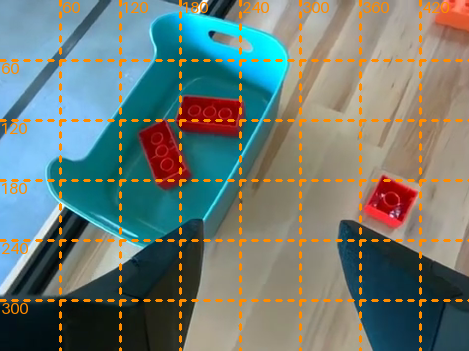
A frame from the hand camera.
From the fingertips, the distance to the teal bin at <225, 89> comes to 0.27 m.
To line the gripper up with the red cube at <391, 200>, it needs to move 0.11 m right.
